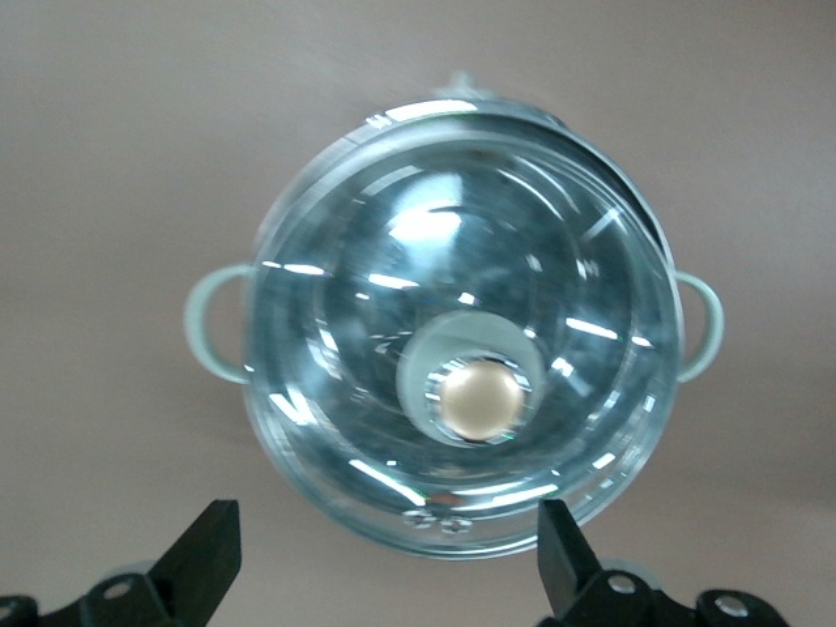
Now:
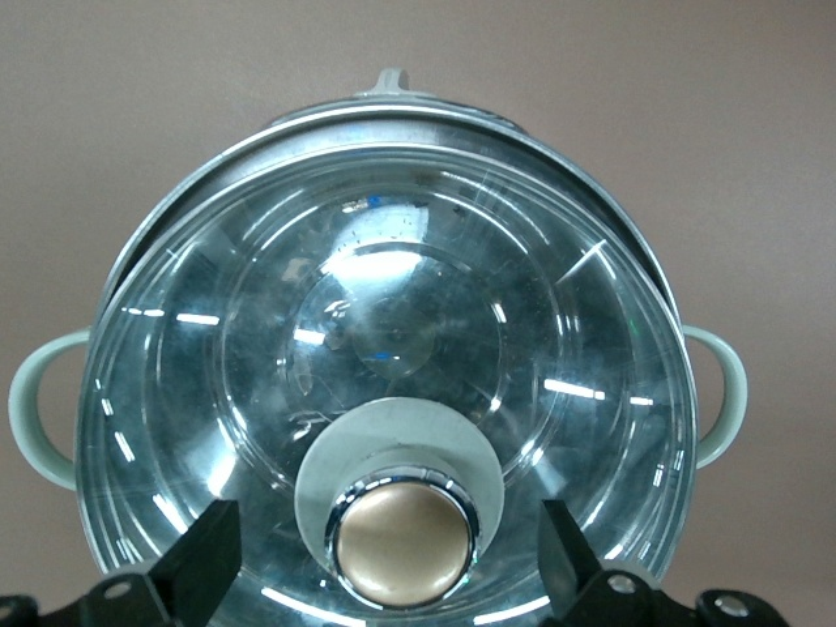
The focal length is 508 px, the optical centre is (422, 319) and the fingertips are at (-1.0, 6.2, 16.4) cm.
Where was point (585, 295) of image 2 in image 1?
[603, 251]
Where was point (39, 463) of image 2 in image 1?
[213, 364]
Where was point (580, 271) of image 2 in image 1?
[601, 232]
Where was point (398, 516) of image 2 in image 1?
[479, 382]
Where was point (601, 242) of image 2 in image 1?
[617, 208]
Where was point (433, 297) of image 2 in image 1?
[483, 249]
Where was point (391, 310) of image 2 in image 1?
[451, 259]
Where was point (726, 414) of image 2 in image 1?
[706, 339]
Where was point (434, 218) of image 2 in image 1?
[486, 187]
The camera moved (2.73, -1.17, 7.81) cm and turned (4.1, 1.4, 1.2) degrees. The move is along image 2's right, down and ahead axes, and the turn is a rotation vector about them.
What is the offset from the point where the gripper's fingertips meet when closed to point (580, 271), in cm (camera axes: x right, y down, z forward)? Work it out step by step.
In image 1: (601, 232)
Lens distortion: small
With the camera's turn undone = (601, 232) rotated by (-4.1, -1.4, -1.2) degrees = (584, 266)
Shift in y = 266 - 271 = -5 px, too small to triangulate
Depth by eye ~ 19.5 cm
Right of the camera = (x - centre x) * depth / focal length = (580 - 422) * 19.5 / 508 = 6.1 cm
Down from the camera = (y - centre y) * depth / focal length = (271 - 319) * 19.5 / 508 = -1.8 cm
Offset = (right, down, depth) - fingertips = (6.1, -1.8, 19.5) - (-1.0, 6.2, 16.4) = (7.1, -8.0, 3.1) cm
If I closed now, would that point be between the fingertips? no
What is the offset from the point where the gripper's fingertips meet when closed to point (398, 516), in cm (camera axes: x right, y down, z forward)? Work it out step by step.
In image 1: (479, 382)
Lens distortion: small
With the camera's turn undone = (479, 382) rotated by (-4.1, -1.4, -1.2) degrees = (469, 418)
Shift in y = 418 - 516 = -98 px
Pixels from centre = 418 - 319 = 99 px
Depth = (focal length * move down - pixels from centre * move ahead) / shift = (508 * (-1.17) - 99 * 7.81) / (-98) = (-594.36 - 773.19) / (-98) = -1367.55 / (-98) = 14.0 cm
Right of the camera = (x - centre x) * depth / focal length = (398 - 422) * 14.0 / 508 = -0.7 cm
Down from the camera = (y - centre y) * depth / focal length = (516 - 319) * 14.0 / 508 = 5.4 cm
Offset = (right, down, depth) - fingertips = (-0.7, 5.4, 14.0) - (-1.0, 6.2, 16.4) = (0.3, -0.8, -2.4) cm
If I closed now, would that point be between the fingertips? yes
